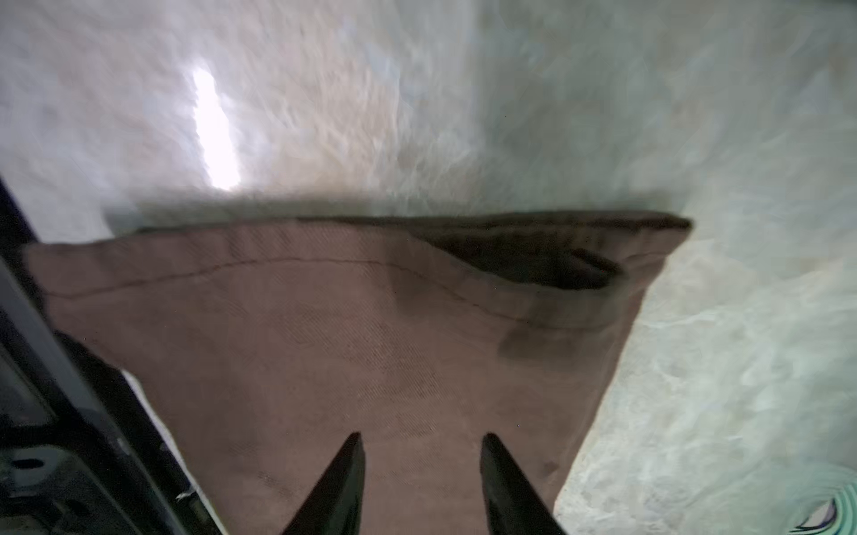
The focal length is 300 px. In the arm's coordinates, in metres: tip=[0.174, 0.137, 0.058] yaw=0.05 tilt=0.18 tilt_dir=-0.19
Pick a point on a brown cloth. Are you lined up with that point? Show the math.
Brown cloth: pixel (421, 333)
Where the gripper would land: (401, 343)
Offset right in the image ≈ 0.009 m
Offset up in the image ≈ 0.005 m
Image right, in the arm's axes = (cos(yaw), sin(yaw)) = (cos(0.05), sin(0.05)) = (0.999, 0.050)
Image up, in the arm's axes = (-sin(yaw), cos(yaw)) = (-0.050, 0.999)
Move = offset right * image right + offset up * image up = 0.009 * (0.999, 0.050) + 0.005 * (-0.050, 0.999) = (0.009, 0.005) m
Target = tip + move = (0.174, 0.137) + (0.009, 0.005) = (0.183, 0.142) m
Distance to move = sqrt(0.009^2 + 0.005^2) = 0.010 m
Lined up (within 0.02 m)? 0.010 < 0.02, so yes
